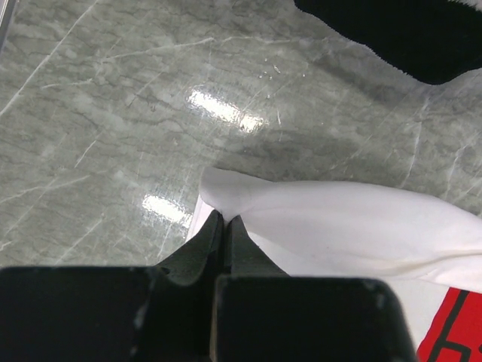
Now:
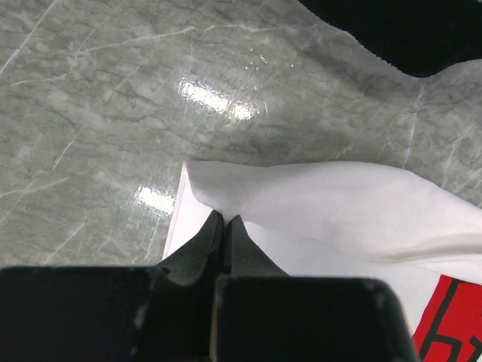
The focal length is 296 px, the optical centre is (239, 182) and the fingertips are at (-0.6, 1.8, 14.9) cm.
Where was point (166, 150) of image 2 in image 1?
[182, 152]
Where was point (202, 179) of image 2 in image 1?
[211, 180]
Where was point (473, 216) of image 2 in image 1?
[474, 226]
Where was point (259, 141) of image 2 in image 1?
[271, 145]
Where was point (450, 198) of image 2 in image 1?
[453, 209]
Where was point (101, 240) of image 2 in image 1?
[116, 236]
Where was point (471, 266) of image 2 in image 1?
[477, 275]
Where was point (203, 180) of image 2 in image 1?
[212, 182]
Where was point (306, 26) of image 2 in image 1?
[318, 39]
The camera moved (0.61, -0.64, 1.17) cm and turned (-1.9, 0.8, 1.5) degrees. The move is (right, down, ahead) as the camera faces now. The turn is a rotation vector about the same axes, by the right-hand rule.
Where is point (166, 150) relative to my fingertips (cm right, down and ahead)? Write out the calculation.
In image 1: (182, 152)
Lens distortion: small
Without the rotation = (182, 152) rotated by (1.9, -0.8, -1.5) degrees = (177, 144)
Disparity in x = 177 - 166 = 11 px
Pixels from centre = 177 - 239 = -62 px
Depth = (focal length × move right - pixels from centre × move ahead) / disparity = (296 × 0.61 - (-62) × 1.17) / 11 = (180.56 - (-72.54)) / 11 = 253.1 / 11 = 23.0 cm
Right of the camera = (x - centre x) × depth / focal length = (166 - 239) × 23.0 / 296 = -5.7 cm
Down from the camera = (y - centre y) × depth / focal length = (150 - 182) × 23.0 / 296 = -2.5 cm
From the fingertips = (right, down, depth) - fingertips = (-5.7, -2.5, 23.0) - (-0.6, 1.8, 14.9) = (-5.1, -4.3, 8.1) cm
Between the fingers? no
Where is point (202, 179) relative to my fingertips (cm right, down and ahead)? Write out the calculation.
In image 1: (211, 180)
Lens distortion: small
Without the rotation = (211, 180) rotated by (1.9, -0.8, -1.5) degrees = (207, 171)
Disparity in y = 171 - 179 = -8 px, too small to triangulate
Estimated depth ≈ 22.4 cm
Right of the camera = (x - centre x) × depth / focal length = (202 - 239) × 22.4 / 296 = -2.8 cm
Down from the camera = (y - centre y) × depth / focal length = (179 - 182) × 22.4 / 296 = -0.2 cm
From the fingertips = (right, down, depth) - fingertips = (-2.8, -0.2, 22.4) - (-0.6, 1.8, 14.9) = (-2.2, -2.0, 7.5) cm
Between the fingers? no
